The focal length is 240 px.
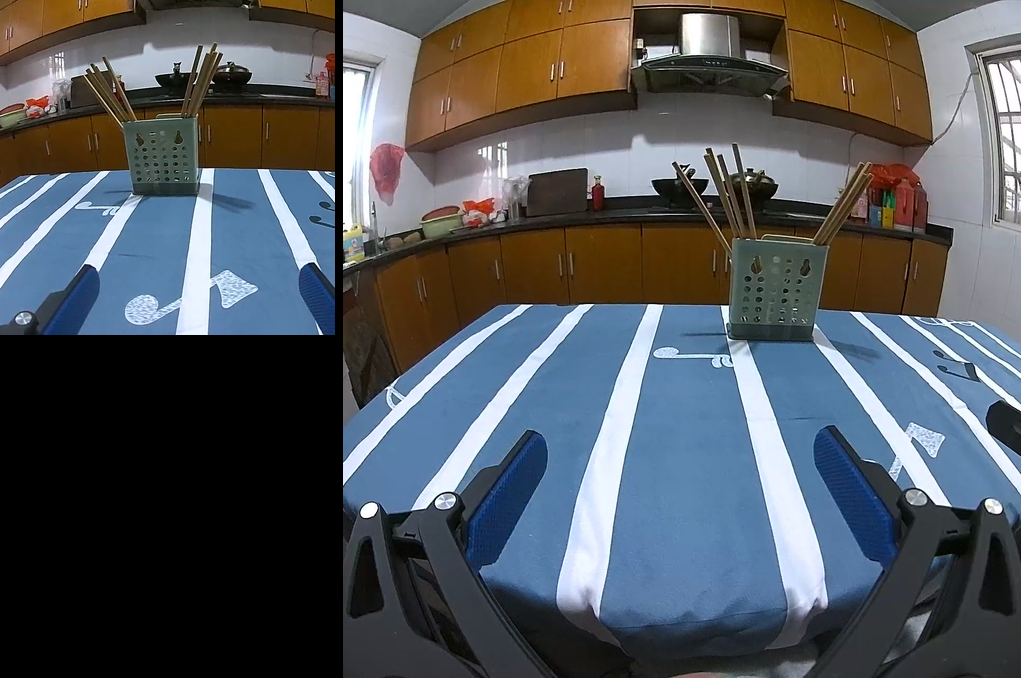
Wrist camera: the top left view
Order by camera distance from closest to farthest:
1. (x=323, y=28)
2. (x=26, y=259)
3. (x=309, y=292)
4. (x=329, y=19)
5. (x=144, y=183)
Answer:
1. (x=309, y=292)
2. (x=26, y=259)
3. (x=144, y=183)
4. (x=329, y=19)
5. (x=323, y=28)

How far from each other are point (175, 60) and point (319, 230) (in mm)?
1965

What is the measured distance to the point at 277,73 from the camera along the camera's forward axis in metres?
1.870

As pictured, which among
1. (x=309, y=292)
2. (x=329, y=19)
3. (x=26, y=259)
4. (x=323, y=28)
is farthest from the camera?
(x=323, y=28)

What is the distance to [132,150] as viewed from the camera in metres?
0.448

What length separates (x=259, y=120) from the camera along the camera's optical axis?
1.485 metres

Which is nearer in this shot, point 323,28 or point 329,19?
point 329,19

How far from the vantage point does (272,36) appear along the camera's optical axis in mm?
1780

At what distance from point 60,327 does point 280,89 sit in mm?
2237

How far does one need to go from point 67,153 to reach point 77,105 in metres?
0.626

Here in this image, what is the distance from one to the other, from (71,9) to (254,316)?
86.53 inches

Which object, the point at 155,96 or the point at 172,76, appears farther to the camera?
the point at 155,96

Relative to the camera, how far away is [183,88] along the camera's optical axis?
170.3cm

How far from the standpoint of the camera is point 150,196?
1.527 ft

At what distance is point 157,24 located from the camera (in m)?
1.892

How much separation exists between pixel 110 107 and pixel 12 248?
292 millimetres

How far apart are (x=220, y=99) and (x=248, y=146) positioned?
0.362 m

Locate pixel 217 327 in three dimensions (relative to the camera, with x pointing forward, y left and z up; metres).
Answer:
(0.176, -0.041, -0.140)

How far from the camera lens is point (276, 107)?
1442mm

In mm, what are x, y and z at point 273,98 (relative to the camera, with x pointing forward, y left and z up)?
(1424, -662, 463)

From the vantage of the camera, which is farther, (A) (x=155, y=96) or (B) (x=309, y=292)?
(A) (x=155, y=96)

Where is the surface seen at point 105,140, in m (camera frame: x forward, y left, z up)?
(1.649, 0.432, 0.189)

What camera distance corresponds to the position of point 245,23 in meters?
1.785
